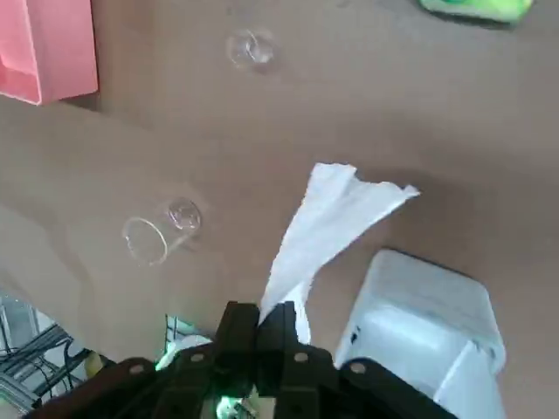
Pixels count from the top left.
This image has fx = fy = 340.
Seen from the camera, pixel (x=63, y=264) lies at a depth of 771 millimeters.
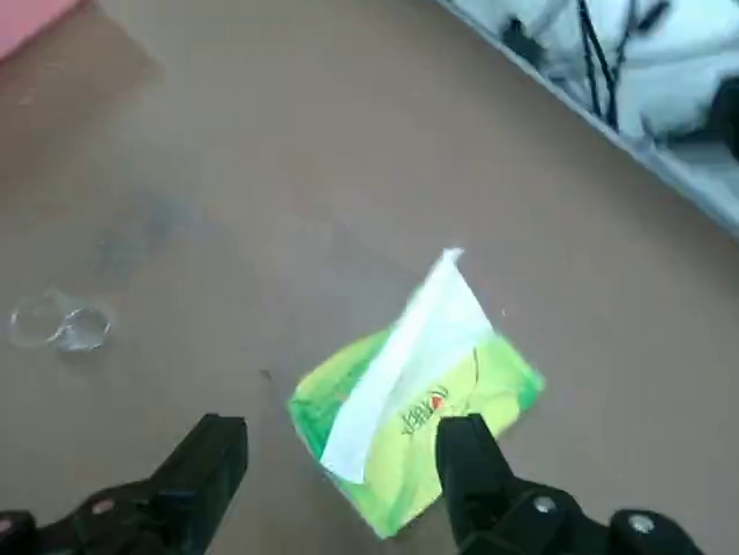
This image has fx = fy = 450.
Seen from the camera, pixel (x=718, y=522) lies at a depth of 281 millimeters.
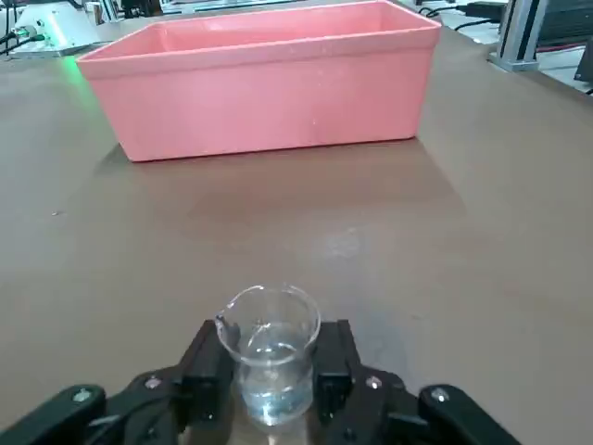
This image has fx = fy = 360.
Seen from the camera, pixel (x=103, y=148) lies at a depth of 414 millimeters.
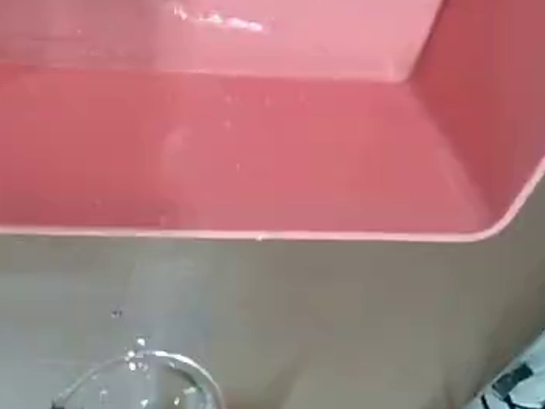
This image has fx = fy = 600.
Seen from the camera, pixel (x=296, y=369) lies at a depth of 539 millimeters.
